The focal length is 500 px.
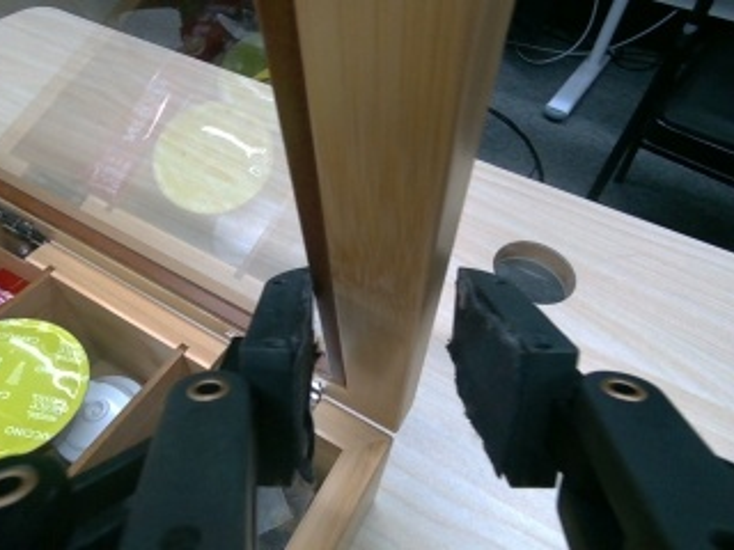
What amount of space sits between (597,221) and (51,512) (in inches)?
13.92

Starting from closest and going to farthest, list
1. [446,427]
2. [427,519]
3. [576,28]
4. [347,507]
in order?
[347,507] < [427,519] < [446,427] < [576,28]

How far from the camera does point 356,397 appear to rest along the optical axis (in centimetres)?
15.4

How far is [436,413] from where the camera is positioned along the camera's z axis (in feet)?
0.812

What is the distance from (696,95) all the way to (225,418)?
3.416 ft

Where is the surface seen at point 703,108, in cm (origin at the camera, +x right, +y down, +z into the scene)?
(55.3, -27.5, 84.6)

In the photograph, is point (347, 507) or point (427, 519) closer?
point (347, 507)

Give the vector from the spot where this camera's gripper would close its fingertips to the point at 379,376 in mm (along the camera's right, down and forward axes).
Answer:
(0, 19, 11)

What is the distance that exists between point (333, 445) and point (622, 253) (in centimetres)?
25.1

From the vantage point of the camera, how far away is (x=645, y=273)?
31.7 cm

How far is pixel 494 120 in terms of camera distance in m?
1.519

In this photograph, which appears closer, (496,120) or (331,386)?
(331,386)

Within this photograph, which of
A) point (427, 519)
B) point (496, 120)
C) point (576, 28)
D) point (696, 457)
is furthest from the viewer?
point (576, 28)

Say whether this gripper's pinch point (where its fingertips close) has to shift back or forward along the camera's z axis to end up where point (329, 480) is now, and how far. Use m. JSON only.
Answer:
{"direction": "forward", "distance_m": 0.039}

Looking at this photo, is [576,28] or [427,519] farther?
[576,28]

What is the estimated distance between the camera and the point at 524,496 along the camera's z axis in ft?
0.740

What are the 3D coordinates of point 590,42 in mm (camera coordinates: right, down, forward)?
(769, -803, 1749)

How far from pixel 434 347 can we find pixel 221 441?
0.728 ft

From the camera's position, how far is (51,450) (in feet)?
0.586

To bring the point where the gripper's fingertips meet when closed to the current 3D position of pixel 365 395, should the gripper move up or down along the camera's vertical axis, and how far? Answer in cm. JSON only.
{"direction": "down", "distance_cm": 2.9}

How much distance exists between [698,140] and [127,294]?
0.934 m

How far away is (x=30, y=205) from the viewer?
0.203 meters

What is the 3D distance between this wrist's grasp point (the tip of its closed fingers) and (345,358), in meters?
0.023

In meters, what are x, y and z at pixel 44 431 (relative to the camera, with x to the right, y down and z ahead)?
(-0.106, 0.052, 0.157)

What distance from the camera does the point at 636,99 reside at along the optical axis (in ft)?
5.431

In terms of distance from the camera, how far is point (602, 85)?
168.9 cm

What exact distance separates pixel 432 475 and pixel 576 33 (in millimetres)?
1926
